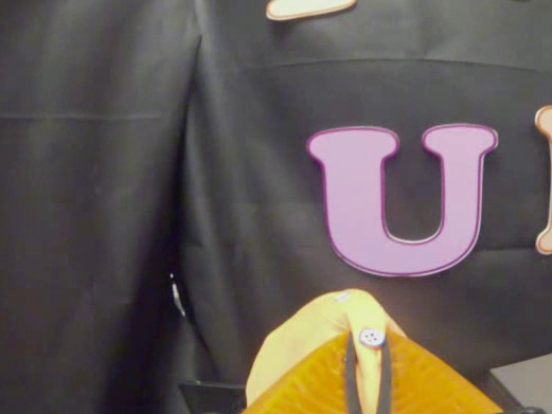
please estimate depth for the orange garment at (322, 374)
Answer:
9.9 cm
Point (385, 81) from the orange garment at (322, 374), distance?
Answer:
52.7 cm
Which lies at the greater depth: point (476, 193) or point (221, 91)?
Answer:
point (221, 91)
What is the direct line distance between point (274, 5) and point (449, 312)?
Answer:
71.0 cm
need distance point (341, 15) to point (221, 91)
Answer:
25.7 cm
